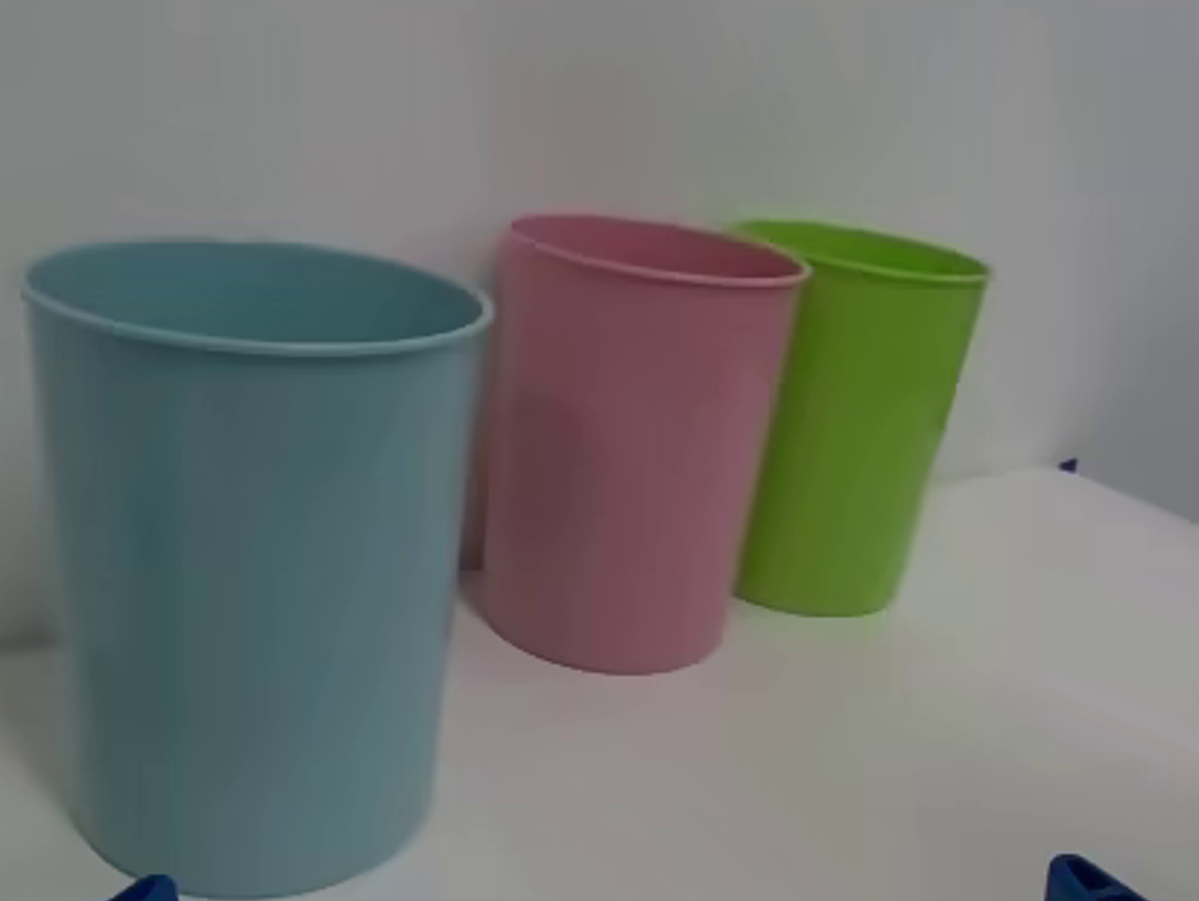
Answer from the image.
From where the picture was taken, the light blue bin at (250, 557) is about 37.4 cm away.
The longest visible dimension of the light blue bin at (250, 557) is 26.3 cm.
For the lime green bin at (858, 408) versus the pink bin at (630, 440), closer to the camera is the pink bin.
